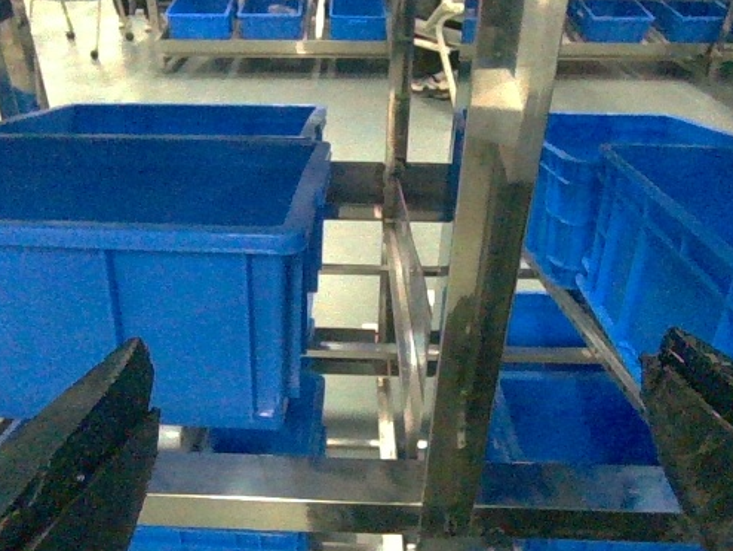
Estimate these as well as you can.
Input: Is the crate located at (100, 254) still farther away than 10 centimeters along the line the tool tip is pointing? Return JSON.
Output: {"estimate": true}
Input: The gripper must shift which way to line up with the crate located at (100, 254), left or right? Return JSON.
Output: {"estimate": "left"}
